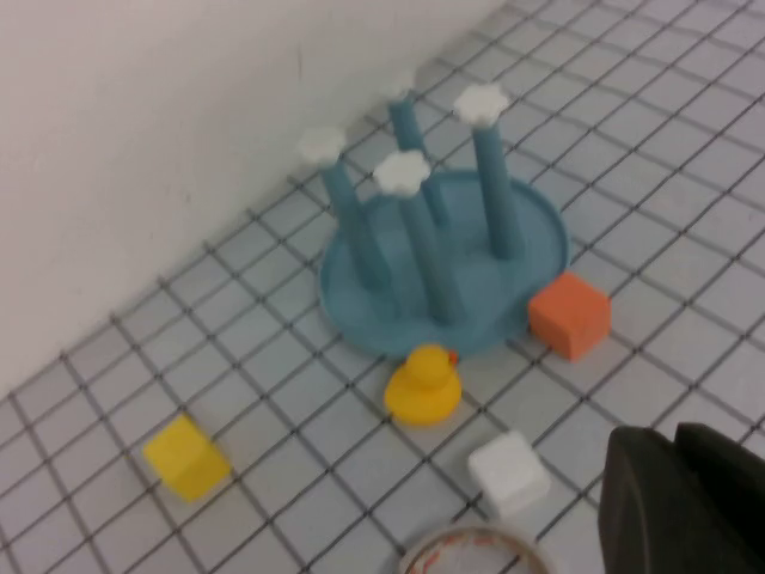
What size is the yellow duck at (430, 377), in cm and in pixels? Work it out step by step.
Real size ≈ 5.2 cm
Edges: (408, 422), (445, 350)
Apparent size = √((445 − 408)² + (422 − 350)²) = 81 px
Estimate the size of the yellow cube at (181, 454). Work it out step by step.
Real size ≈ 5.0 cm
Edges: (160, 431), (211, 488)
Apparent size = √((211 − 160)² + (488 − 431)²) = 76 px
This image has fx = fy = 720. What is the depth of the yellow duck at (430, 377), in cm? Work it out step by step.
Depth = focal length × real size / apparent size = 720 × 5.2 / 81 = 46.2 cm
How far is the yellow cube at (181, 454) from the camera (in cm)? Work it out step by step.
Depth = focal length × real size / apparent size = 720 × 5.0 / 76 = 47.4 cm
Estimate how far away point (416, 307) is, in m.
0.531
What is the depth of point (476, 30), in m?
0.754
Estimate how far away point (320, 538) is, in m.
0.438
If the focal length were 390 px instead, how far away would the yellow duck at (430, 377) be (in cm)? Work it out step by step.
Depth = focal length × real size / apparent size = 390 × 5.2 / 81 = 25.0 cm
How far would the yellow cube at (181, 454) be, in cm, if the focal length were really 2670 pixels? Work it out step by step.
Depth = focal length × real size / apparent size = 2670 × 5.0 / 76 = 175.7 cm
